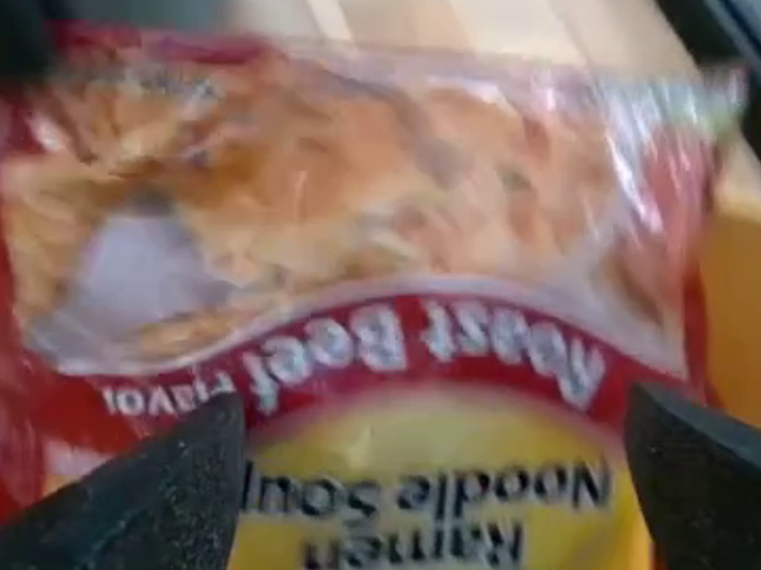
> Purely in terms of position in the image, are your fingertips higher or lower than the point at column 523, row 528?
Higher.
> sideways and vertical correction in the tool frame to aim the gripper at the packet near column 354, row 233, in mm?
11 mm left / 29 mm up.
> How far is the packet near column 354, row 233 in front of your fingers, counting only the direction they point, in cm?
1.4 cm.
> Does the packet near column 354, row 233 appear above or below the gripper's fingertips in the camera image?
Above.
